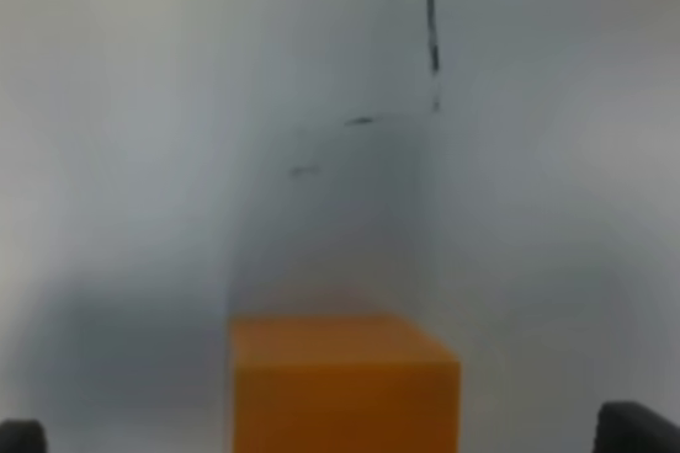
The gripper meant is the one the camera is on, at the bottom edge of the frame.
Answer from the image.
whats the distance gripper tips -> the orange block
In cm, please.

Something like 1.1 cm.

